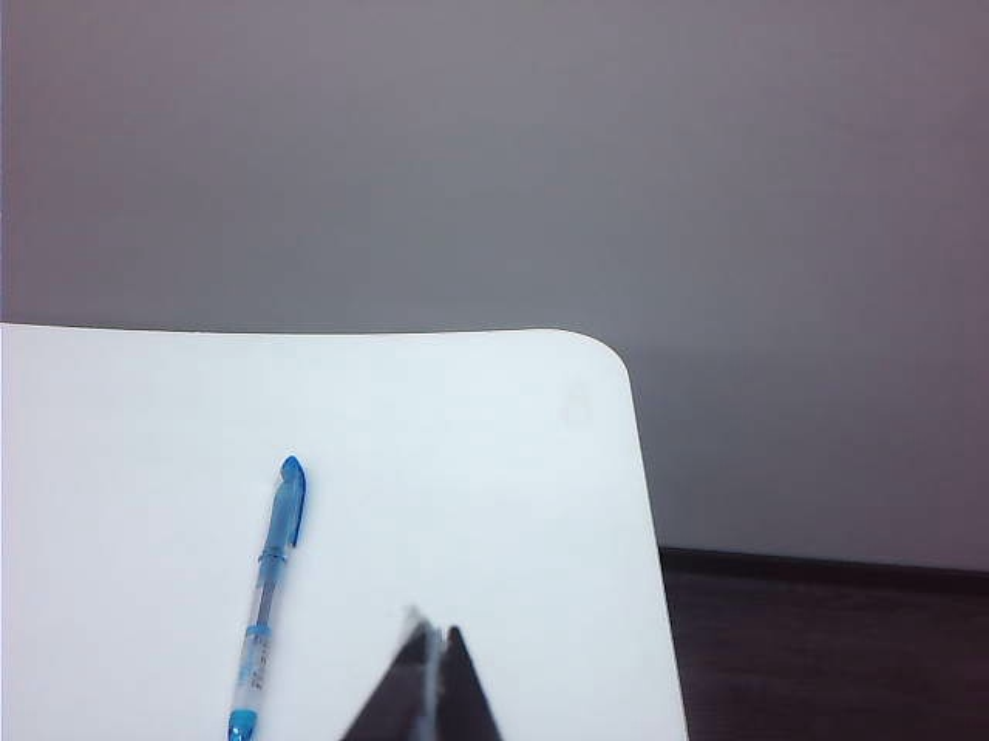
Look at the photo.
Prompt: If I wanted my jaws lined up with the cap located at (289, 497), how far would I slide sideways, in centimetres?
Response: Maybe 10.6 centimetres left.

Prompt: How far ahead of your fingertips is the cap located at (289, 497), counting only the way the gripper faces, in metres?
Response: 0.211 metres from the fingertips.

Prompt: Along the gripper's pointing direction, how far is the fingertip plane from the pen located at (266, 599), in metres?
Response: The pen located at (266, 599) is 0.153 metres ahead.

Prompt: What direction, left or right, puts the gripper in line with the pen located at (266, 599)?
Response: Left, as far as I can tell.

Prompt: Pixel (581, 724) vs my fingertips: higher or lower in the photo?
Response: In the photo, pixel (581, 724) appears lower than the fingertips.

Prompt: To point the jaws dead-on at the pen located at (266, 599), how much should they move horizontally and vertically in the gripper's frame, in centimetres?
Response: You'd move 10.1 centimetres left and 17.4 centimetres down.

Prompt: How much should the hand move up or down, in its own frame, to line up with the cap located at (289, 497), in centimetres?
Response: It's 16.6 centimetres down in the gripper's frame.

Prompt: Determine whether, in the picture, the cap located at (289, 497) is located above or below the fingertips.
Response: In the picture, the cap located at (289, 497) is above the fingertips.

